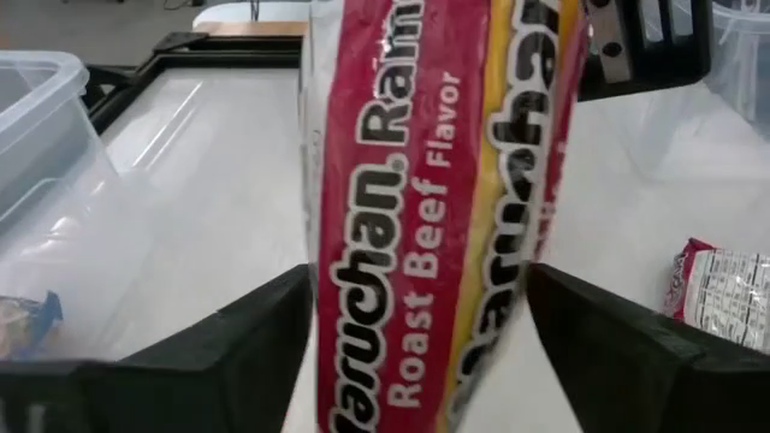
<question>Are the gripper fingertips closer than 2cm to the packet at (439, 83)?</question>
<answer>no</answer>
